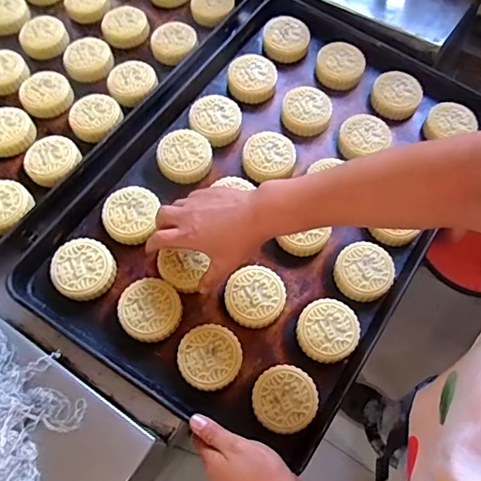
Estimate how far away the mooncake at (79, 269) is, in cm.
56.2
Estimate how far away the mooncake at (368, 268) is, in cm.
58.5
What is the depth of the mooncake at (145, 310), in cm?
54.4
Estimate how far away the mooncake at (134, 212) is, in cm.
59.3
